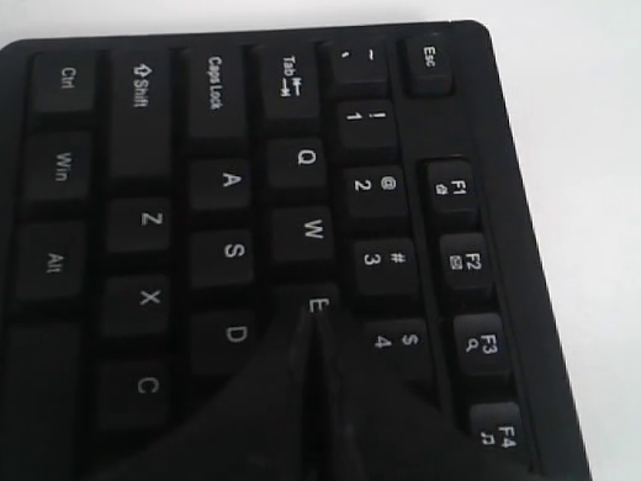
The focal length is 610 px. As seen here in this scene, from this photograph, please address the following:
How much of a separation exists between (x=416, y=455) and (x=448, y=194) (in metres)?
0.093

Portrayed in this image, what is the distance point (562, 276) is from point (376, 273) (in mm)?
59

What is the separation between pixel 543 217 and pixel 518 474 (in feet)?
0.401

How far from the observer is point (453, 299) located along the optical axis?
142 millimetres

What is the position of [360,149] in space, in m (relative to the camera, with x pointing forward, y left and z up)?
(0.153, -0.010, 0.023)

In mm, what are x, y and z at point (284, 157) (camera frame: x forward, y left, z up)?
(150, 9, 21)

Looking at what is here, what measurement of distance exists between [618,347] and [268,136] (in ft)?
0.350

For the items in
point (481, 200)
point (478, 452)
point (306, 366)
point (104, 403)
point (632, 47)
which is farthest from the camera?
point (632, 47)

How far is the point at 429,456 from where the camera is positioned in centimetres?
6.6

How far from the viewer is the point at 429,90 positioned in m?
0.161

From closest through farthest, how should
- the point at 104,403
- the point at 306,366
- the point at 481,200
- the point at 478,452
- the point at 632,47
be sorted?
the point at 478,452 → the point at 306,366 → the point at 104,403 → the point at 481,200 → the point at 632,47

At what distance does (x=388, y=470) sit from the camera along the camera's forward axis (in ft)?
0.205

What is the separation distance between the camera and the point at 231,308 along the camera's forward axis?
138 millimetres

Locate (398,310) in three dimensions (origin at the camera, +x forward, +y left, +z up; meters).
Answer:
(0.142, -0.018, -0.016)

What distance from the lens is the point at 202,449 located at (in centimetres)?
6.6

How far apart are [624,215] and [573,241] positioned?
0.059 ft

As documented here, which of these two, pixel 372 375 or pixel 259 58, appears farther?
pixel 259 58

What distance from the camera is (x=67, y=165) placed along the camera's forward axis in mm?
146

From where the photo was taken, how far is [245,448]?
6.7cm

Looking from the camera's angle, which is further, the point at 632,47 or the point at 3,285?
the point at 632,47

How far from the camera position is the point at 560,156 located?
7.12 inches
